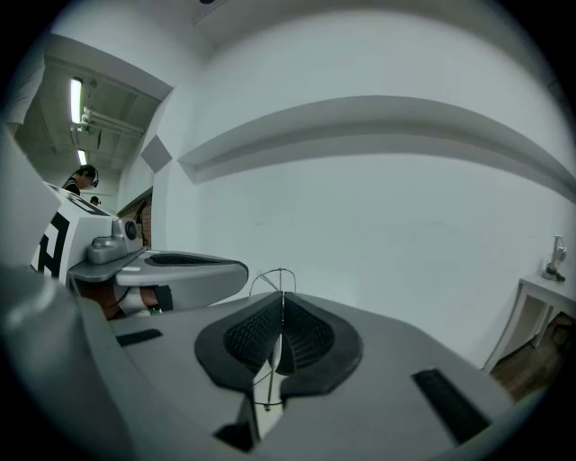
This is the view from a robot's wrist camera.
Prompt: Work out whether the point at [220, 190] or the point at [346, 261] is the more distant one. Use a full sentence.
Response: Comparing how far the point at [220, 190] and the point at [346, 261] are from the camera, the farther is the point at [220, 190].

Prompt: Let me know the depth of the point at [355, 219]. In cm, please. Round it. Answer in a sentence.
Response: The distance between the camera and the point at [355, 219] comes out to 50cm.

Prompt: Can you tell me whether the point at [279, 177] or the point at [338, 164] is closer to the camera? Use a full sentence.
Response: Out of the point at [279, 177] and the point at [338, 164], closest to the camera is the point at [338, 164].

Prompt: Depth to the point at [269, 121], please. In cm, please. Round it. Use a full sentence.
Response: Relative to the camera, the point at [269, 121] sits at a depth of 49cm.

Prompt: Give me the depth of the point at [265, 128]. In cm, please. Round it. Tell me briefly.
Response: Measured from the camera, the point at [265, 128] is 54cm away.

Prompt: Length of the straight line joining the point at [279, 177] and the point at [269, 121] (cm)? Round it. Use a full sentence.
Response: Between the point at [279, 177] and the point at [269, 121], the distance is 26cm.

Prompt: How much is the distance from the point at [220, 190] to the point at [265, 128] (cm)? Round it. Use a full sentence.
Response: Between the point at [220, 190] and the point at [265, 128], the distance is 44cm.

